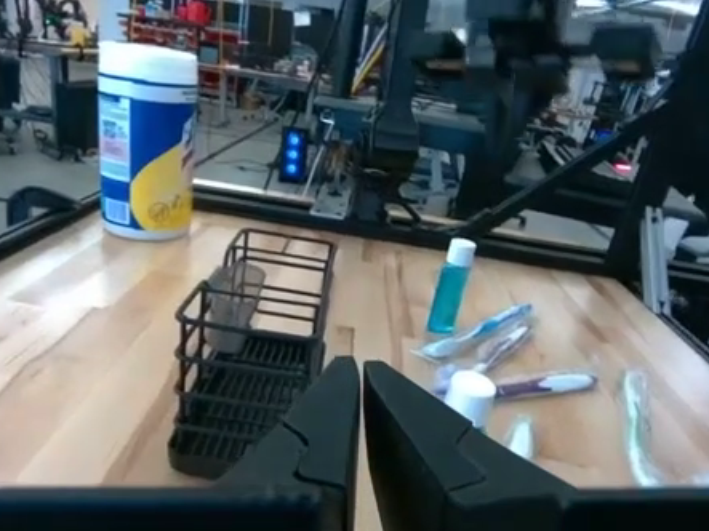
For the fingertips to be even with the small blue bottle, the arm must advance 37.9 centimetres.
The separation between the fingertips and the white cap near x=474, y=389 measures 17.6 centimetres.
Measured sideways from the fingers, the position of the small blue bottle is 12.4 centimetres to the right.
